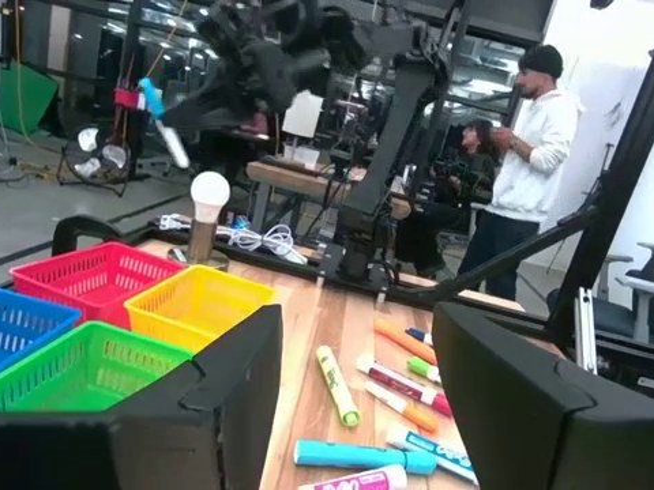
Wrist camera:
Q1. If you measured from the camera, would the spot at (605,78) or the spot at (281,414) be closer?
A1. the spot at (281,414)

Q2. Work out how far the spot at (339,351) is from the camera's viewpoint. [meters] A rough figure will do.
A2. 0.6 m

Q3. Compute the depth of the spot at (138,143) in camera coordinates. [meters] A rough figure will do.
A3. 4.6 m

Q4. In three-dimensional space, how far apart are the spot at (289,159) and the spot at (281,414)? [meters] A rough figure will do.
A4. 2.0 m

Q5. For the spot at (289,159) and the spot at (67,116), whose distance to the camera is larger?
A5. the spot at (67,116)

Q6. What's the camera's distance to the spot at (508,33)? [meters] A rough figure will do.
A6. 4.3 m

